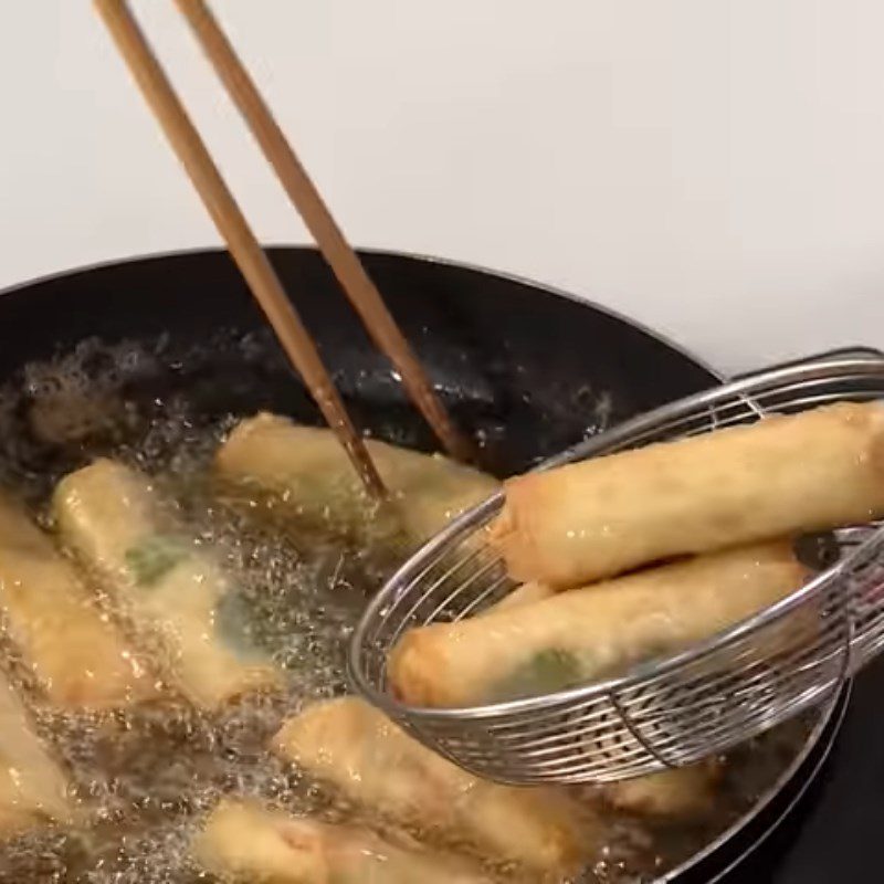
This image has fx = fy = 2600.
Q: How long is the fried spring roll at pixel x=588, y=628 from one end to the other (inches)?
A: around 4 in
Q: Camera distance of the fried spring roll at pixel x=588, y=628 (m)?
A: around 0.64 m
